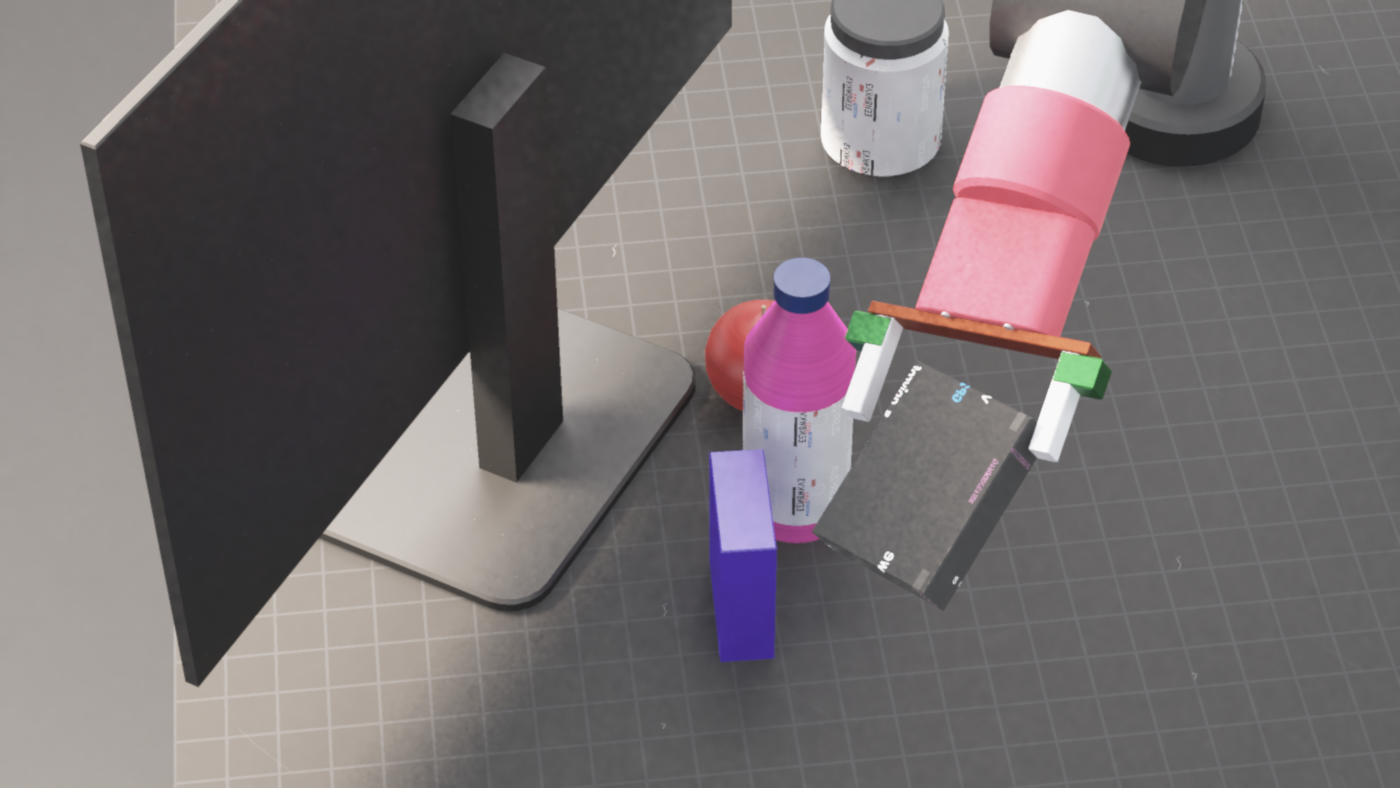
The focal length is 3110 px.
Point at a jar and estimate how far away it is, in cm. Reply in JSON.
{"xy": [884, 84], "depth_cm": 192.2}
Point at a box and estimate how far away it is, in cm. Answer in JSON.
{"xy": [742, 555], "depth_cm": 164.6}
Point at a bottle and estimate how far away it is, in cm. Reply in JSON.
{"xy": [799, 398], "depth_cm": 168.5}
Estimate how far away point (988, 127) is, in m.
1.508
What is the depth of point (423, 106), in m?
1.575
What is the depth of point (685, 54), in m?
1.873
